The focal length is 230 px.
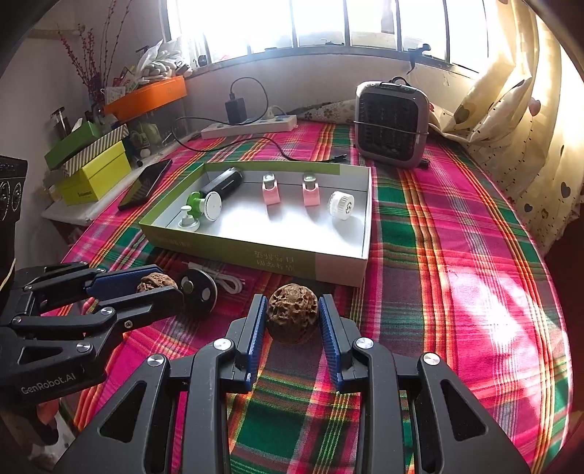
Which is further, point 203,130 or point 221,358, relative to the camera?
point 203,130

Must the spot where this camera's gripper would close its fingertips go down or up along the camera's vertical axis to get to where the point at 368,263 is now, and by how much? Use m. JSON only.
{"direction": "up", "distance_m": 0.020}

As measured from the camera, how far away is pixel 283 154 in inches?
14.42

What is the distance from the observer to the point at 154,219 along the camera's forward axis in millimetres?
235

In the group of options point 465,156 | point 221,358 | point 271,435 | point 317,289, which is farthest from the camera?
point 465,156

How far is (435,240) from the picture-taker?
0.658ft

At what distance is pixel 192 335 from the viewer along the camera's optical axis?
15.8 centimetres

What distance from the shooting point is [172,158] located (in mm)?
465

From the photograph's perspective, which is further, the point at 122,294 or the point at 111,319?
the point at 122,294

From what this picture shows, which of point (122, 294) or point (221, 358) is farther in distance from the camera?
point (122, 294)

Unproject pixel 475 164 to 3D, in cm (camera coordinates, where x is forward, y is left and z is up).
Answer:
(33.2, -39.2, 16.9)

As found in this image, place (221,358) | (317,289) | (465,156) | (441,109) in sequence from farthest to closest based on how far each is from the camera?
(441,109), (465,156), (317,289), (221,358)

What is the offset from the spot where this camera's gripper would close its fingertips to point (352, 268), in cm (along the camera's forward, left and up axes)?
(3.0, -4.4, 1.9)

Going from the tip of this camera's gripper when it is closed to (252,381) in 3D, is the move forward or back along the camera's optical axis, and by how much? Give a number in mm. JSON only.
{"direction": "back", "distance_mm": 59}

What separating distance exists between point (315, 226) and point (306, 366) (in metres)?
0.14

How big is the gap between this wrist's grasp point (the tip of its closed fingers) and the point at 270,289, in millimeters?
59

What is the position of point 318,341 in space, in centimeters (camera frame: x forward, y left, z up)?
(14.8, -2.0, -6.9)

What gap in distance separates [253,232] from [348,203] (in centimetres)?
10.2

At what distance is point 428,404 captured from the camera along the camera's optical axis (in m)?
0.05

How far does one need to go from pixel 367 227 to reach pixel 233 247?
118mm

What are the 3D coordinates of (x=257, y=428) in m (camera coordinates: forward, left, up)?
(0.106, 0.021, -0.116)

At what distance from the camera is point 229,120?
0.51m

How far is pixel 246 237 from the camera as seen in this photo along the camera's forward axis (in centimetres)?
23.0

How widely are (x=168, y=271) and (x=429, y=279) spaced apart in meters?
0.25

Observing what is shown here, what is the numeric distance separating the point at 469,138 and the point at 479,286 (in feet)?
1.32

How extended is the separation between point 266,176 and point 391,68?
0.48 metres

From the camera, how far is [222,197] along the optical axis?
275 mm
